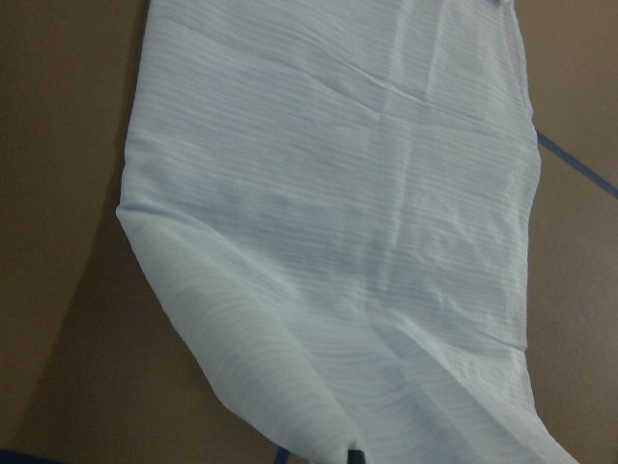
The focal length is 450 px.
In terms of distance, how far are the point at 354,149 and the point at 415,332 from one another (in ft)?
0.50

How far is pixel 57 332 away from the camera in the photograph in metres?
0.28

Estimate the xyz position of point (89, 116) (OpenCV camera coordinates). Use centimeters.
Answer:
(-14.3, -7.6, 29.0)

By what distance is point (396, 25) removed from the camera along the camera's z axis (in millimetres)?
379

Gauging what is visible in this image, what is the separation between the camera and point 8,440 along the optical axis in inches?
10.56

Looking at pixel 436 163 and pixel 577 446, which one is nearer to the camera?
pixel 436 163

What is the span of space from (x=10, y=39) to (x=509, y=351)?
454mm

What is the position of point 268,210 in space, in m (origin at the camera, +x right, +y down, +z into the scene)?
(-0.029, -0.017, 0.318)

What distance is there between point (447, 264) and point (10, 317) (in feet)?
1.05

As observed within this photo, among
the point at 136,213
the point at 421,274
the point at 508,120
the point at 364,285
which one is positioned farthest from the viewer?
the point at 508,120

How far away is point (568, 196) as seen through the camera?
46.3 centimetres

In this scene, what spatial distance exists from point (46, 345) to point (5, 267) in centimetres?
5.4

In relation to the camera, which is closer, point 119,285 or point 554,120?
point 119,285

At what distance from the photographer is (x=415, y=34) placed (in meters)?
0.39

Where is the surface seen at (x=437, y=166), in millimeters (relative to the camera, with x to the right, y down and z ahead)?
(110, -58, 386)

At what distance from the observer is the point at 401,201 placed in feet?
1.20

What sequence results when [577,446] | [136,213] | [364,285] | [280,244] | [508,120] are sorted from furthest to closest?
[577,446] > [508,120] > [364,285] > [280,244] > [136,213]

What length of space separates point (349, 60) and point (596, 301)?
1.189 ft

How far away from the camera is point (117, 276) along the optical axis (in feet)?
0.96

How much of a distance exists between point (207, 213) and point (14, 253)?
118 millimetres

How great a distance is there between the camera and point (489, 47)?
41.6 cm

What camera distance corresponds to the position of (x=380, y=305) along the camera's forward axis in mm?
351

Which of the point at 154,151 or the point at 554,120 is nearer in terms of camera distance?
the point at 154,151
